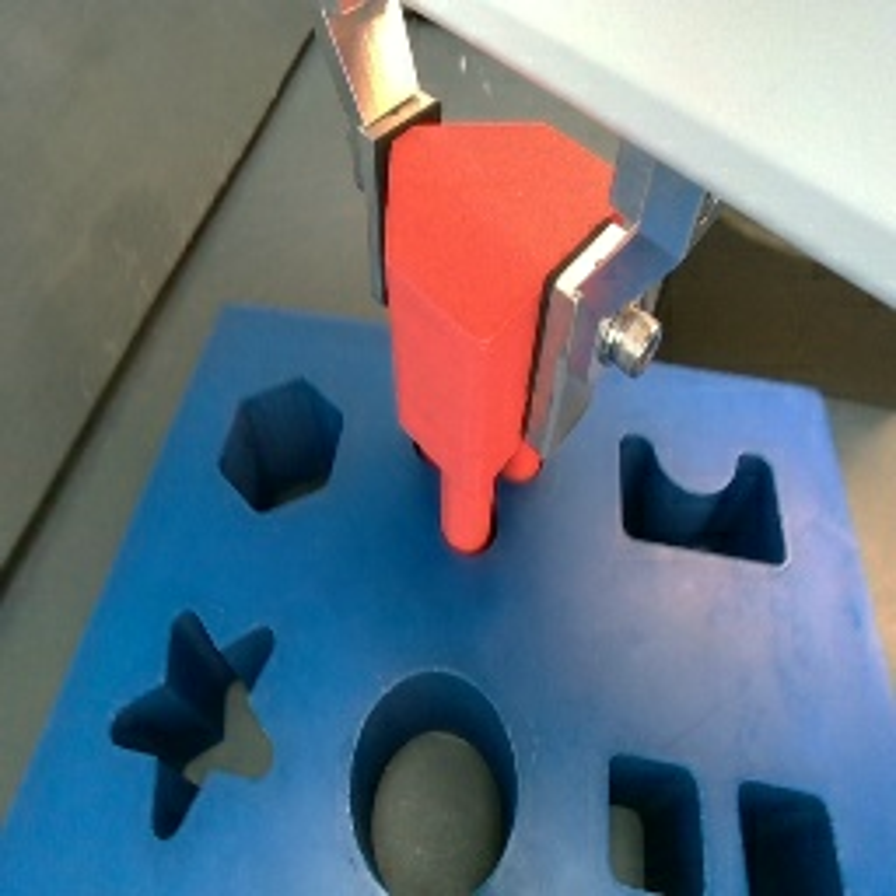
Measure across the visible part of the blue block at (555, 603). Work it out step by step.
True size ≈ 22.8 cm
Edge pixels: (99, 603), (866, 603)
Size in the image = 866 - 99 = 767 px
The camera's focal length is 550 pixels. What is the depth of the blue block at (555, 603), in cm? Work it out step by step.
Depth = focal length × true size / size in the image = 550 × 22.8 / 767 = 16.3 cm
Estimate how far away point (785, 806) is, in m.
0.145
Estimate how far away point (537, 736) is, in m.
0.145
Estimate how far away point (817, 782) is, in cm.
13.9
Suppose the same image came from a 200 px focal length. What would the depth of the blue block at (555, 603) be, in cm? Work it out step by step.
Depth = focal length × true size / size in the image = 200 × 22.8 / 767 = 5.9 cm
